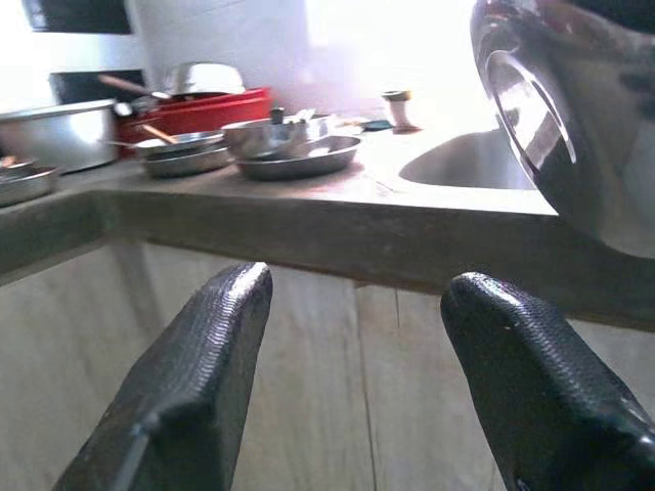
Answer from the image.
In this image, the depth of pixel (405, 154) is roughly 575 mm.
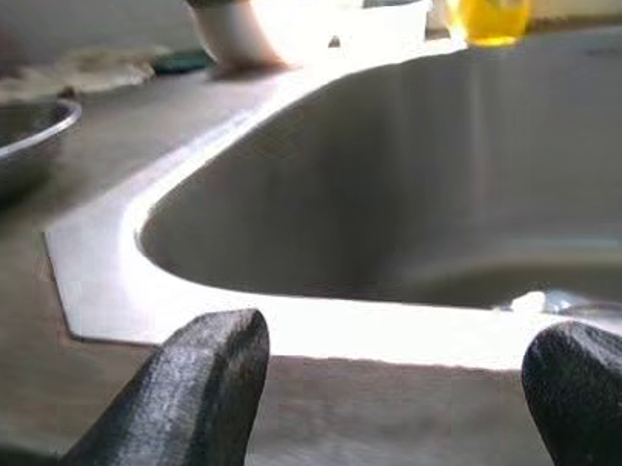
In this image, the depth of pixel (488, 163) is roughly 539 mm.
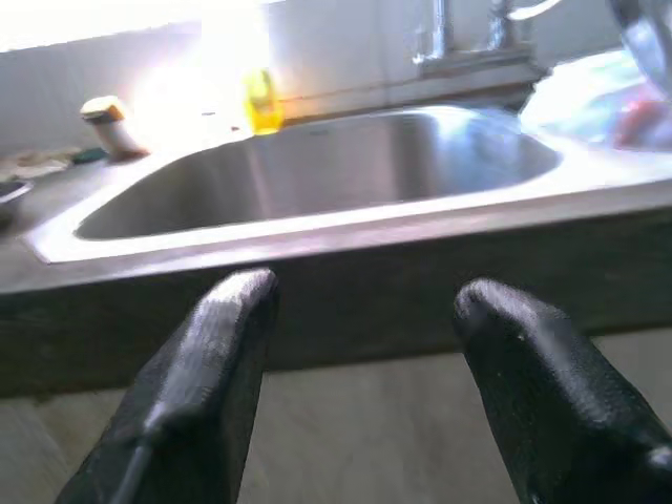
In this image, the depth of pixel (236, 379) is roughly 66 mm.
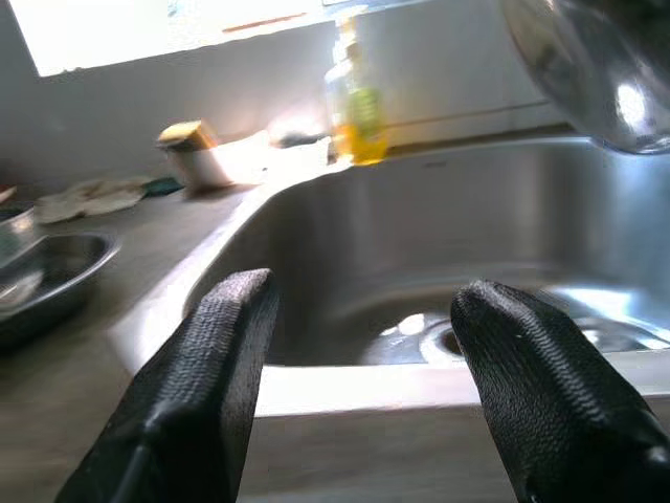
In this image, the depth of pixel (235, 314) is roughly 73 mm.
